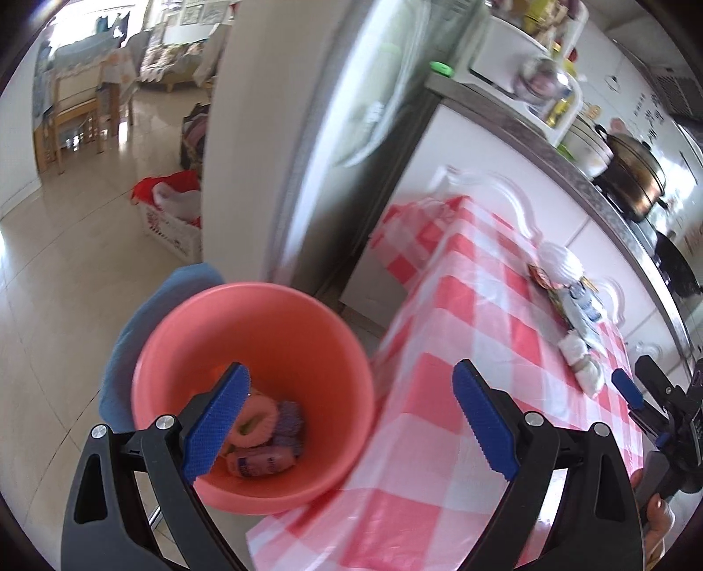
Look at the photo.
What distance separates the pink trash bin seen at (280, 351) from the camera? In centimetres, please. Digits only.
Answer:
33.0
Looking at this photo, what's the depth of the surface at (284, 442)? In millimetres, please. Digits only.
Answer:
286
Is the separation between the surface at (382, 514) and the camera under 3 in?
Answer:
no
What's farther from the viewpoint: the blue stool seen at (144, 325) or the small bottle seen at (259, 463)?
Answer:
small bottle
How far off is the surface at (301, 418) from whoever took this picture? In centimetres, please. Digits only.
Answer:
32.0
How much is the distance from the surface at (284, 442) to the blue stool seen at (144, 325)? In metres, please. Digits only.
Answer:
0.211
